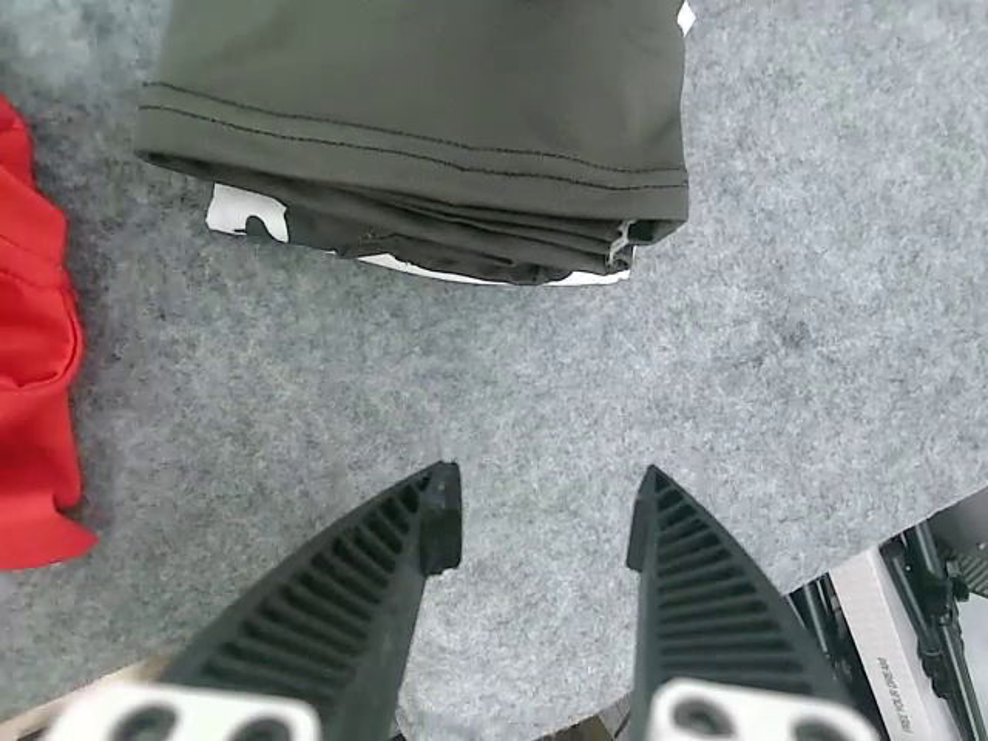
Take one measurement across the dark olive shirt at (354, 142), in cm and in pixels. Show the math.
True size ~ 15.4 cm
Edge pixels: (135, 142), (683, 142)
Size in pixels = 683 - 135 = 548 px
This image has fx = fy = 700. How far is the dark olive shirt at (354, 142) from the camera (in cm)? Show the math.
Distance = focal length * true size / size in pixels = 700 * 15.4 / 548 = 19.7 cm
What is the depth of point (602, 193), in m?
0.20
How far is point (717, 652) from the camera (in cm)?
8.4
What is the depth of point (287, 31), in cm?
19.5
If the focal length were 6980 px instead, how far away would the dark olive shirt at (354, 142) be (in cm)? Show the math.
Distance = focal length * true size / size in pixels = 6980 * 15.4 / 548 = 196.2 cm
